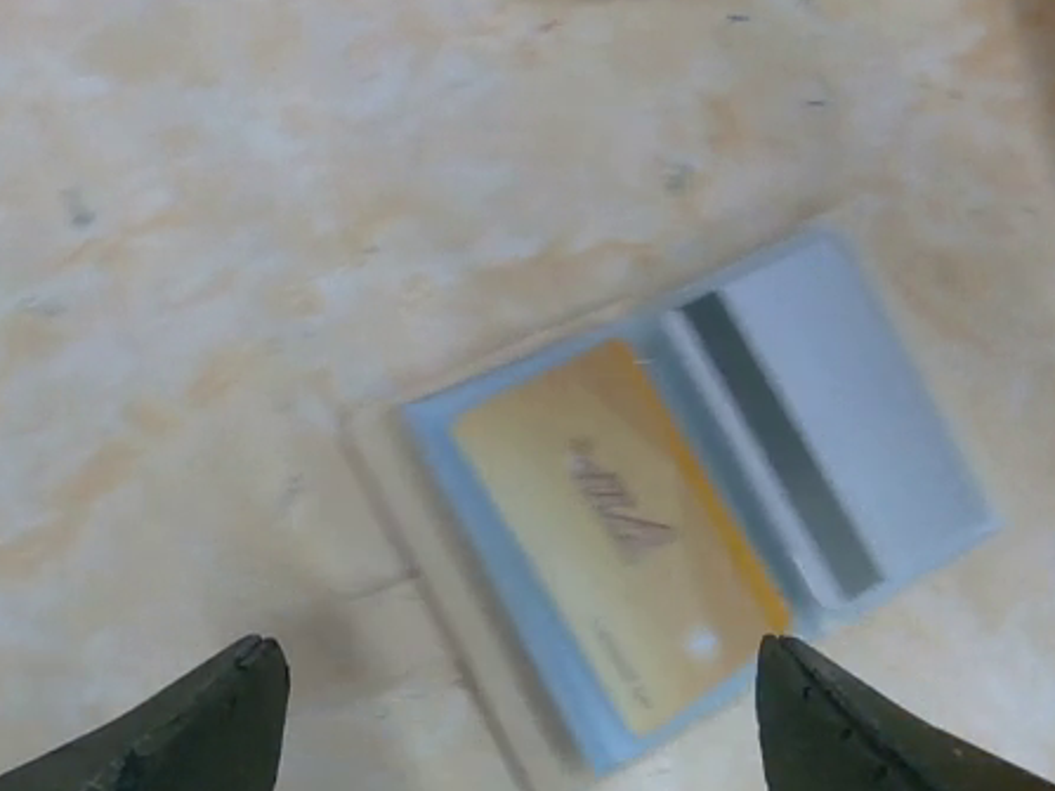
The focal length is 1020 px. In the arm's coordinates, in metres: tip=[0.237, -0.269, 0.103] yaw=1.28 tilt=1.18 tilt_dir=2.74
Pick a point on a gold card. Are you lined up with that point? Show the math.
Gold card: at (621, 520)
Spot straight below the gripper: (418, 726)
Gap right in the image: about 0.048 m
Gap up in the image: about 0.050 m
Image right, in the arm's axes = (cos(yaw), sin(yaw)) = (cos(1.28), sin(1.28)) = (0.287, 0.958)
Image up, in the arm's axes = (-sin(yaw), cos(yaw)) = (-0.958, 0.287)
Move = gap right * image right + gap up * image up = 0.048 * (0.287, 0.958) + 0.050 * (-0.958, 0.287) = (-0.034, 0.060) m
Goal = tip + move = (0.237, -0.269) + (-0.034, 0.060) = (0.203, -0.209) m
Length of the move = sqrt((-0.034)^2 + 0.060^2) = 0.069 m
Lined up (within 0.02 m)? 0.069 >= 0.02, so no
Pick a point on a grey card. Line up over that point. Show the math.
Grey card: at (855, 414)
Spot straight below the gripper: (418, 726)
Gap right in the image: about 0.111 m
Gap up in the image: about 0.082 m
Image right, in the arm's axes = (cos(yaw), sin(yaw)) = (cos(1.28), sin(1.28)) = (0.287, 0.958)
Image up, in the arm's axes = (-sin(yaw), cos(yaw)) = (-0.958, 0.287)
Move = gap right * image right + gap up * image up = 0.111 * (0.287, 0.958) + 0.082 * (-0.958, 0.287) = (-0.047, 0.130) m
Goal = tip + move = (0.237, -0.269) + (-0.047, 0.130) = (0.190, -0.139) m
Length of the move = sqrt((-0.047)^2 + 0.130^2) = 0.138 m
Lined up before the move (within 0.02 m)? 0.138 >= 0.02, so no
